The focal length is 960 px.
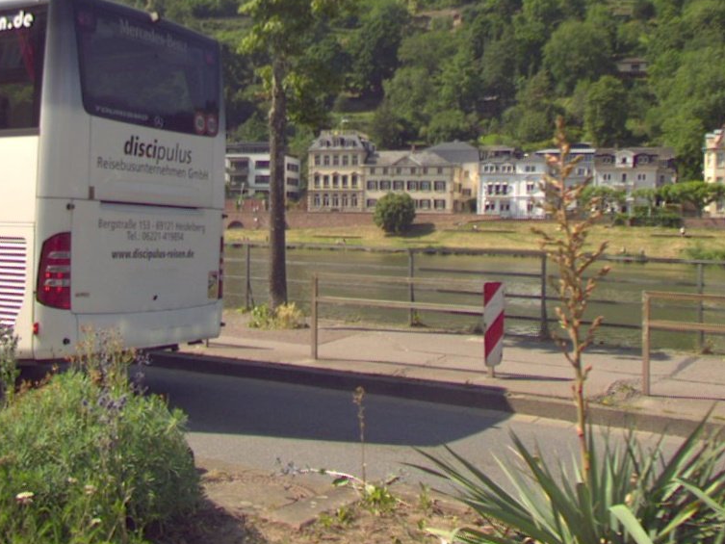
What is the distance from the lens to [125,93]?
7459 millimetres

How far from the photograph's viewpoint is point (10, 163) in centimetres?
725

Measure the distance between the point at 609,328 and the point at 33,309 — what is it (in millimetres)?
7447

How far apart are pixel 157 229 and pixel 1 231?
4.19ft

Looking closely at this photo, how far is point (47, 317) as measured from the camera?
23.4 ft

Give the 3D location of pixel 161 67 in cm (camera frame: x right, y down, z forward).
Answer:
(-192, -190, 898)

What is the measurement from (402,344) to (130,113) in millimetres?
5708

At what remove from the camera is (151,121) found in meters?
7.75

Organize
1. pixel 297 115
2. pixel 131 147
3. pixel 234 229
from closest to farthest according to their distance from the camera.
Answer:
pixel 131 147
pixel 234 229
pixel 297 115

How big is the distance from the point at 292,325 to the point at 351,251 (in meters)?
1.48

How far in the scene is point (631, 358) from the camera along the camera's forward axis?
1181 cm

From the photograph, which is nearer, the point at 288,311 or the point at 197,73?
the point at 197,73

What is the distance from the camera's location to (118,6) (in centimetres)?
734

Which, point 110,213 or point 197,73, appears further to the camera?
point 197,73

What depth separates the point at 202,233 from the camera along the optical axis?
852 cm

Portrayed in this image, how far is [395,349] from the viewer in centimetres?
1199

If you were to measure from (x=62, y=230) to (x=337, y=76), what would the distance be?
22.6ft

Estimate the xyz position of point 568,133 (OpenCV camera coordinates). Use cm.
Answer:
(65, -44, 323)

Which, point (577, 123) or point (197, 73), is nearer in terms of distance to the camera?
point (577, 123)

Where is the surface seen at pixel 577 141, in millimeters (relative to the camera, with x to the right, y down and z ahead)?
(687, -421, 3276)

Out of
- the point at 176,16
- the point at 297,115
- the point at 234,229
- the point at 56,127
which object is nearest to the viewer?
the point at 56,127

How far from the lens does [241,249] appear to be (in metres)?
9.14

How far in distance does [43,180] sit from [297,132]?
21.5 ft
